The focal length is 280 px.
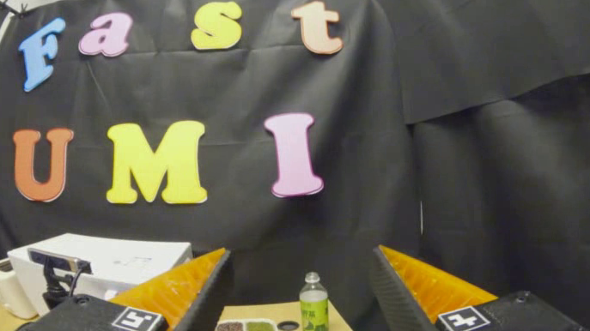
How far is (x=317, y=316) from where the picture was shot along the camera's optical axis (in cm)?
50.8

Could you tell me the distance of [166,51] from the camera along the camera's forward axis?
818mm

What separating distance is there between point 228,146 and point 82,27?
0.84 m

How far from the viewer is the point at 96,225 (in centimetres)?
72.7

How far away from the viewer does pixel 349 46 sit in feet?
3.08

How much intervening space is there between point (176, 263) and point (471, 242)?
0.79 m

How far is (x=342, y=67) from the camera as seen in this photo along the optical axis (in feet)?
3.02

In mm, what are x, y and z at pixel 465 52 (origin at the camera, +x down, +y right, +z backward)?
(-360, 499, -627)

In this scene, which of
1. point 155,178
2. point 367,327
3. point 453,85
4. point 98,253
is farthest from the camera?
point 367,327

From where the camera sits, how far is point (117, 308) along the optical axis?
0.229 ft

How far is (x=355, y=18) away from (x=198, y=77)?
682 millimetres

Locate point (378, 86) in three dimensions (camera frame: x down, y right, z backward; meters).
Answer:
(-0.330, 0.311, -0.948)

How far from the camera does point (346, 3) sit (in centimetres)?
96.8

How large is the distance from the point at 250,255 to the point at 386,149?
0.61 metres

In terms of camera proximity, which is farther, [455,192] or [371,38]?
[371,38]

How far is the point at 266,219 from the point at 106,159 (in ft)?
1.89

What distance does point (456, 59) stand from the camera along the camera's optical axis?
0.67m

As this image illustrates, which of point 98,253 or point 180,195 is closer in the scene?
point 98,253

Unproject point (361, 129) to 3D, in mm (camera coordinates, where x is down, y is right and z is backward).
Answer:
(-139, 236, -937)

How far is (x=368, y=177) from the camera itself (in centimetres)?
92.8

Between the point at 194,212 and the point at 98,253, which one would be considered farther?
the point at 194,212

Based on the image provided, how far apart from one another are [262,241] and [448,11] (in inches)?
40.48

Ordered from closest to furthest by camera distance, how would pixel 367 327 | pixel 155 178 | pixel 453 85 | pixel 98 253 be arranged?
pixel 98 253 < pixel 453 85 < pixel 155 178 < pixel 367 327
